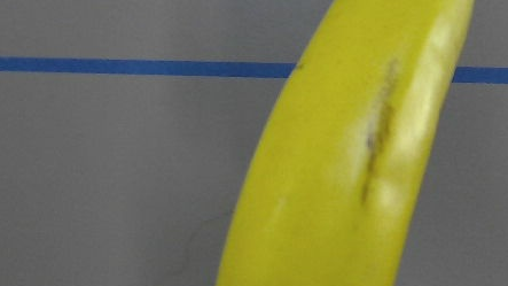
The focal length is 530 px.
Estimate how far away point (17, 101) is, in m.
0.375
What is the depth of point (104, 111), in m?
0.366
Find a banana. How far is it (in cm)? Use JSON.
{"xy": [314, 242], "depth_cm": 11.4}
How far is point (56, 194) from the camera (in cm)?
36.5
